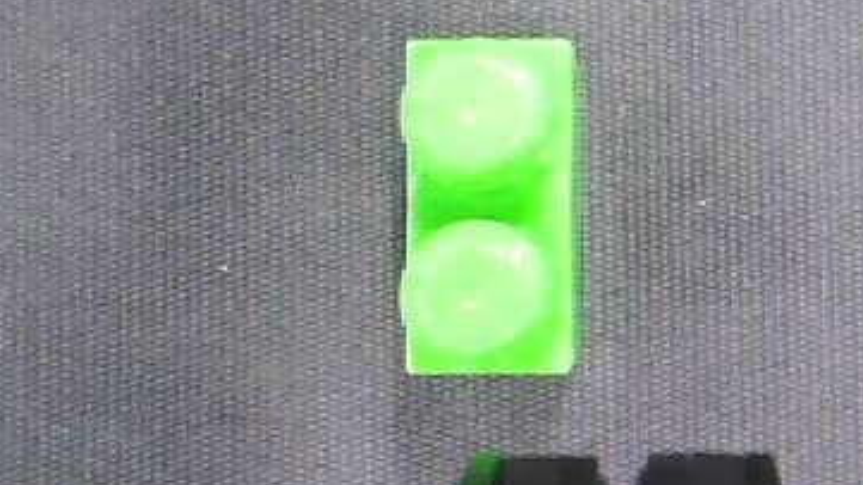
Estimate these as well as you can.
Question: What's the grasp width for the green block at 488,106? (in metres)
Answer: Maybe 0.031 metres.

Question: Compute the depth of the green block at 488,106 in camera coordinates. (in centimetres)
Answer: Roughly 20.5 centimetres.

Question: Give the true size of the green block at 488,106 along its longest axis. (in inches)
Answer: Looks like 2.3 inches.

